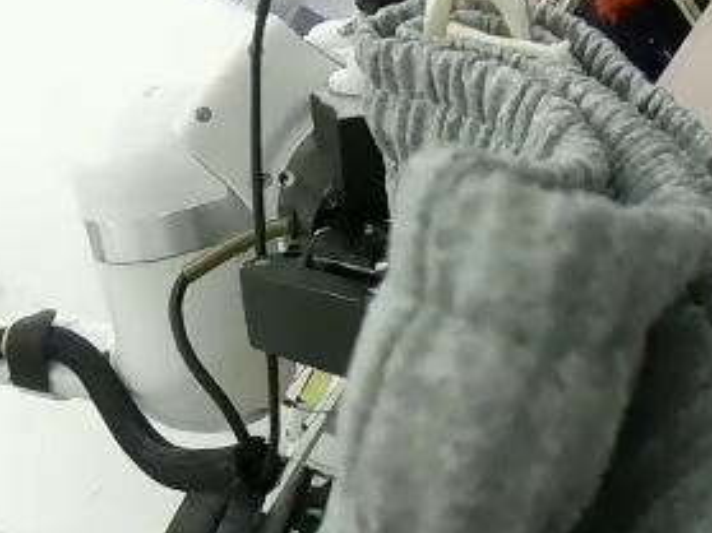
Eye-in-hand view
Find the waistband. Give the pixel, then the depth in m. [542, 360], 0.08 m
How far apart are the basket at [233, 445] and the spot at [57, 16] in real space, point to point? This photo doesn't show any basket.
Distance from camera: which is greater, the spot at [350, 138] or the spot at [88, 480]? the spot at [88, 480]
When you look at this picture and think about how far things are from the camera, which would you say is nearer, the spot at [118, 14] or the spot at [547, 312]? the spot at [547, 312]
